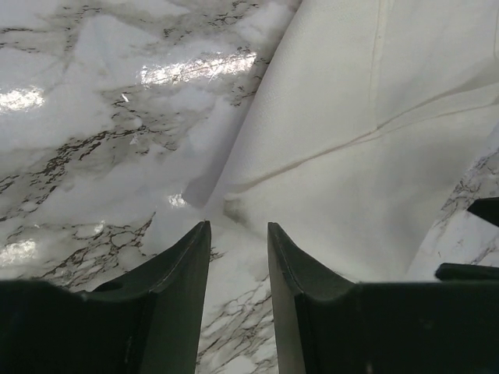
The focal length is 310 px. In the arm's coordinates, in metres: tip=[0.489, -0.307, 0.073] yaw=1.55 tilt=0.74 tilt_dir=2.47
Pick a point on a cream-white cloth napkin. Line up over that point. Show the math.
Cream-white cloth napkin: at (375, 107)
Going straight down, the gripper lands at: (206, 203)
Gap right in the image ~ 0.138 m
Gap up in the image ~ 0.053 m
Image right, in the arm's axes = (cos(yaw), sin(yaw)) = (cos(1.55), sin(1.55)) = (0.021, 1.000)
Image up, in the arm's axes = (-sin(yaw), cos(yaw)) = (-1.000, 0.021)
Move = gap right * image right + gap up * image up = 0.138 * (0.021, 1.000) + 0.053 * (-1.000, 0.021) = (-0.050, 0.139) m
New position = tip + move = (0.489, -0.307) + (-0.050, 0.139) = (0.439, -0.168) m
Length of the move = sqrt((-0.050)**2 + 0.139**2) = 0.148 m
Already lined up (within 0.02 m)? 0.148 >= 0.02, so no
